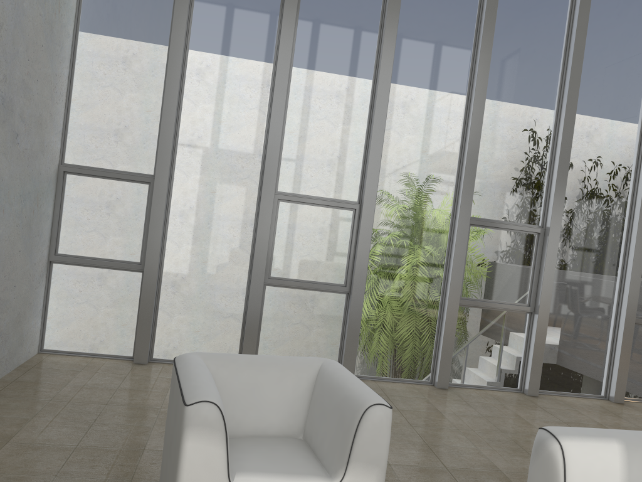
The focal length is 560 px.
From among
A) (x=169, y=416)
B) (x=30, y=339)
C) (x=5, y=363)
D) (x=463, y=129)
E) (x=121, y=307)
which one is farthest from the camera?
(x=463, y=129)

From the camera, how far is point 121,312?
15.9 ft

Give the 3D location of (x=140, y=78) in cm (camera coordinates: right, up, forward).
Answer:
(-156, 140, 479)

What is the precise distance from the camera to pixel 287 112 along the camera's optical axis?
4.99 m

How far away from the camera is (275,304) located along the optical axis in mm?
5045

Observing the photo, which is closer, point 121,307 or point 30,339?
point 30,339

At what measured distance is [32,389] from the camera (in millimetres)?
3849

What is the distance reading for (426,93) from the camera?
5.17 metres

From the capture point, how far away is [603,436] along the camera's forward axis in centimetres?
210

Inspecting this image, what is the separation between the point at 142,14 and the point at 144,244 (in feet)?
6.47

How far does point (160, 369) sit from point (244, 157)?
1965 mm

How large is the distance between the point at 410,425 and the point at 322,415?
1847 mm

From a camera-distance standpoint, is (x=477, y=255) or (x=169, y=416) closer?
(x=169, y=416)

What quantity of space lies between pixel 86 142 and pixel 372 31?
8.91 feet

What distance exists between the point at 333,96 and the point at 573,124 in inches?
90.6

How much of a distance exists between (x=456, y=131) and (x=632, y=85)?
6.14ft

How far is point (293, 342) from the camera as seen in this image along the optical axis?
16.7ft

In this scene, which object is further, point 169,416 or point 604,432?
point 169,416

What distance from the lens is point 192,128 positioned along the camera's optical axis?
4873 millimetres

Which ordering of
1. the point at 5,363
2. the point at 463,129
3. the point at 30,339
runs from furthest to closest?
the point at 463,129 > the point at 30,339 > the point at 5,363

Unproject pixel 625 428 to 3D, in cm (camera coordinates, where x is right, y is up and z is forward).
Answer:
(254, -157, 464)

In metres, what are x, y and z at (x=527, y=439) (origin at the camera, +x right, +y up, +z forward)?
(1.51, -1.45, 4.07)

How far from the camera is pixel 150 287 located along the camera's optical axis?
15.6ft
